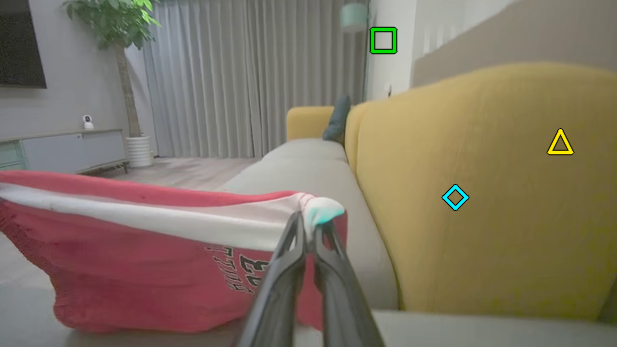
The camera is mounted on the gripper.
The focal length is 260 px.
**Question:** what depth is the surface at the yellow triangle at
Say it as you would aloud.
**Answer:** Thirty-two centimetres

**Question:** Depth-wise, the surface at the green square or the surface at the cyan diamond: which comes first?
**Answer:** The surface at the cyan diamond

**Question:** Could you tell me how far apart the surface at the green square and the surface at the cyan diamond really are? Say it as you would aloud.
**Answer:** Two hundred forty-three centimetres

